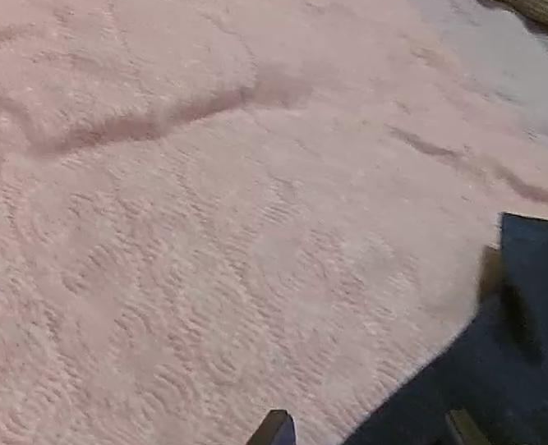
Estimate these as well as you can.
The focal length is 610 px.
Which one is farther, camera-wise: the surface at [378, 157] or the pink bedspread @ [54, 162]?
Of the surface at [378, 157] and the pink bedspread @ [54, 162], the more distant from the viewpoint is the surface at [378, 157].
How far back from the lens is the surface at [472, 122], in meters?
From where the picture was taken, the surface at [472, 122] is about 0.388 m away.
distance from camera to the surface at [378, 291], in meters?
The range from the camera to the surface at [378, 291] is 0.225 m.
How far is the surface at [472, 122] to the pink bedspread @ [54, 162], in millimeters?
The 3D distance between the surface at [472, 122] and the pink bedspread @ [54, 162] comes to 275 mm.
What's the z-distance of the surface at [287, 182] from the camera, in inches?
The camera sees the surface at [287, 182] at a depth of 10.3 in.
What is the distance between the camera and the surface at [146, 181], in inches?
From the lens, the surface at [146, 181] is about 9.0 in away.
